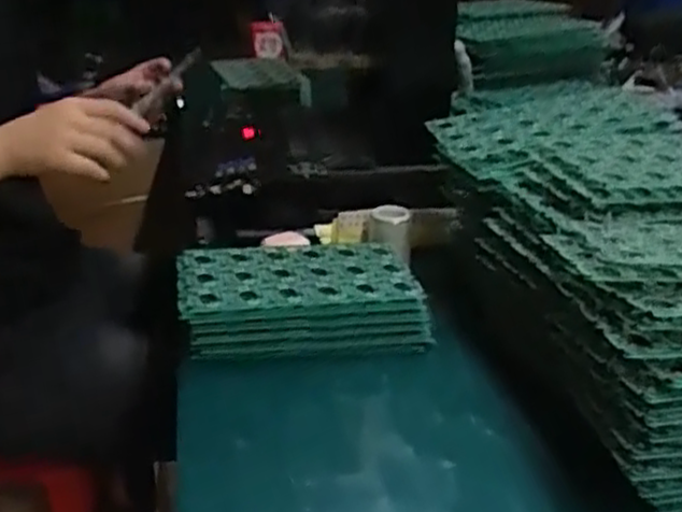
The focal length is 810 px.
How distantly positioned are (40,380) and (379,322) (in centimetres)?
43.7

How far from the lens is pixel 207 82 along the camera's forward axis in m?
1.443

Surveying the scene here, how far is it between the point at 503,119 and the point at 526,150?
0.066 metres

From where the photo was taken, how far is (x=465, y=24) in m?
1.281

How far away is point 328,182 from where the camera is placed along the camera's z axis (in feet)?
3.028

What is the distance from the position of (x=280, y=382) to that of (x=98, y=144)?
32.3 cm

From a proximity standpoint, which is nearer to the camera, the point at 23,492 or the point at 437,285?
the point at 437,285

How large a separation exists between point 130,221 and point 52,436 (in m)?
0.753

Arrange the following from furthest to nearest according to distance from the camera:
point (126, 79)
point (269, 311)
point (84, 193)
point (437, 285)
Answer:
point (84, 193)
point (126, 79)
point (437, 285)
point (269, 311)

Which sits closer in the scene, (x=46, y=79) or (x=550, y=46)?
(x=550, y=46)

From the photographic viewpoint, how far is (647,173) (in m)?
0.607

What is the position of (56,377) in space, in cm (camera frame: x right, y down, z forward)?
(-32.4, 13.8, 92.1)

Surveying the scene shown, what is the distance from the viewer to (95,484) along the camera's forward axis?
3.323ft

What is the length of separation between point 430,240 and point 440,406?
0.297 meters

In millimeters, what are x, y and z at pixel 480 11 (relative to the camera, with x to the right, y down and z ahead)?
(230, -404, 1344)

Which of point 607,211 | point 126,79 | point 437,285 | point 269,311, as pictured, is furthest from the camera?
point 126,79

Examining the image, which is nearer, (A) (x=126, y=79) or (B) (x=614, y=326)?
(B) (x=614, y=326)

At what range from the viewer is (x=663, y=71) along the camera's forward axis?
5.446 feet

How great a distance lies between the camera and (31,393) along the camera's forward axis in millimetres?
921

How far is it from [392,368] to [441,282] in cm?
18.5

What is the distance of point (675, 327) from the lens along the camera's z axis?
0.483 m

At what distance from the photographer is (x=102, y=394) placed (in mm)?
942

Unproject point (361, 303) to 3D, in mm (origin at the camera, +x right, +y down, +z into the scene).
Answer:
(18, 42, 704)
